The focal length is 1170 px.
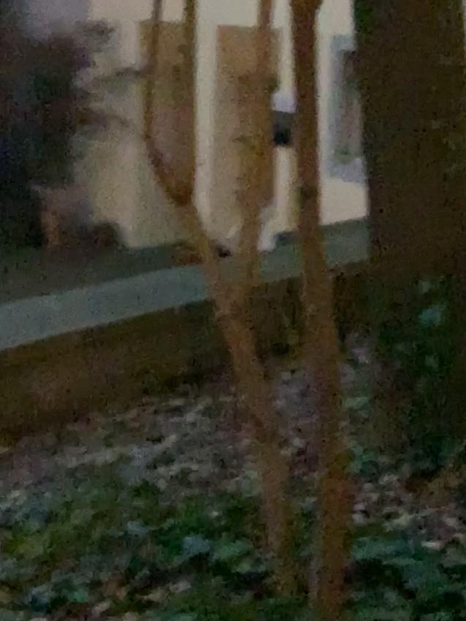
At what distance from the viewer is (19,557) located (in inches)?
125

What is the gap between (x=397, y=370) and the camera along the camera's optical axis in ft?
11.9

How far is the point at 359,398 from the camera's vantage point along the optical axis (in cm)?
358

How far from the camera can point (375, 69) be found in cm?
342

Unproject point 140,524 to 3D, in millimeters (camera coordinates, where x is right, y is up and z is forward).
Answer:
(-255, -582, 3307)

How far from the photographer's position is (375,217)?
11.6ft

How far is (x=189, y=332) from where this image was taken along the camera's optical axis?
4.82m

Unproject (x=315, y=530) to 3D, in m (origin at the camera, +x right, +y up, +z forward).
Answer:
(0.19, -0.49, 2.72)

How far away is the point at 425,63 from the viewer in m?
3.41

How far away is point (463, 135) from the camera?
349 cm

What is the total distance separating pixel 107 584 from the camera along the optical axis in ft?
9.74
